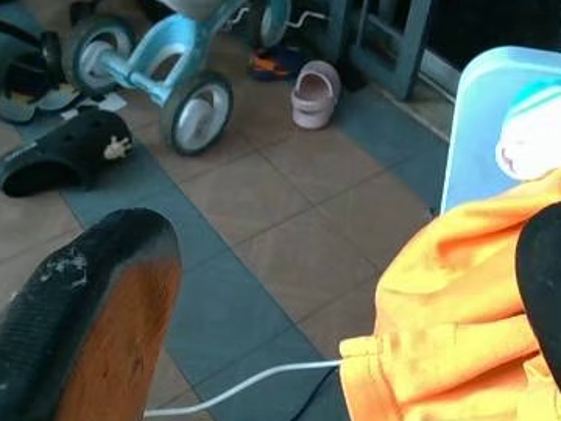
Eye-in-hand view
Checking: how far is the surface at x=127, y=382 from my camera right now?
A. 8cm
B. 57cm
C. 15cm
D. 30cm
A.
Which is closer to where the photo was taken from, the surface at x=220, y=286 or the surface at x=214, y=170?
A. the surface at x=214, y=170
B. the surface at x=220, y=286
B.
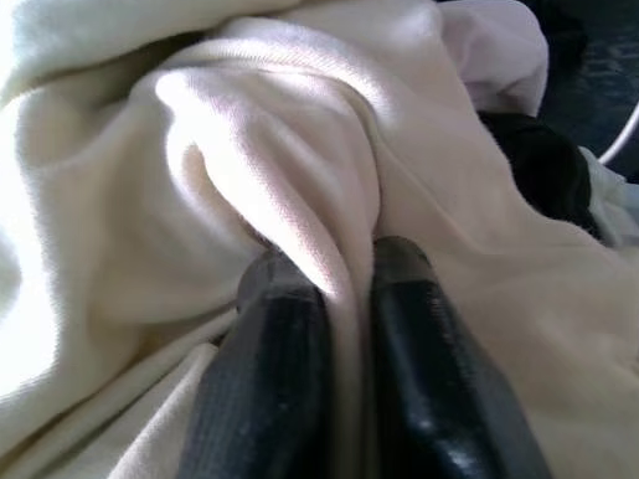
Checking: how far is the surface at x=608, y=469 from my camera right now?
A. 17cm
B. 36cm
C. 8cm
C.
